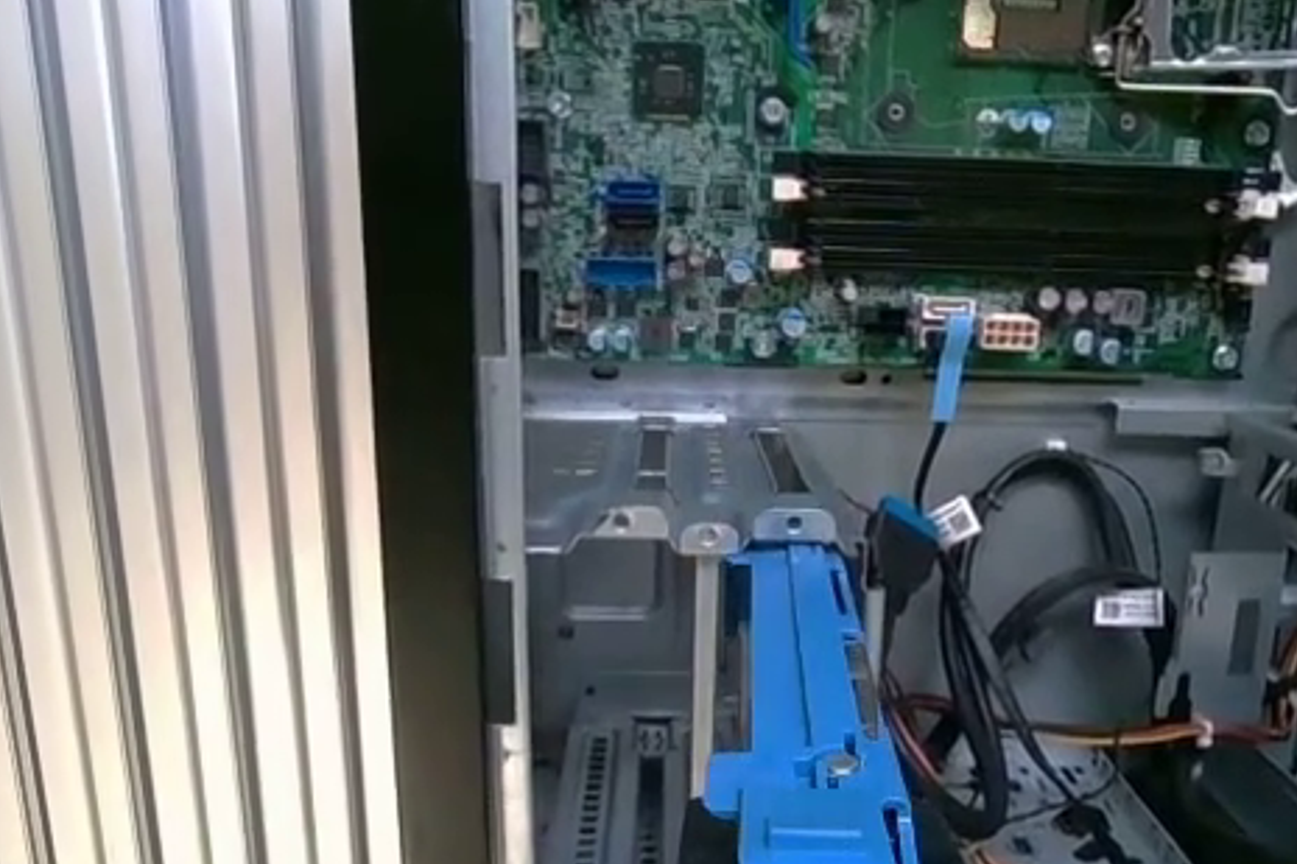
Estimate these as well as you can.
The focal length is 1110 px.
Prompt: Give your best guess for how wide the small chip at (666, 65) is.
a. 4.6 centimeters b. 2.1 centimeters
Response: b

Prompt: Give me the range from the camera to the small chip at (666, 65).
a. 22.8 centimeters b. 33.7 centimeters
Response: b

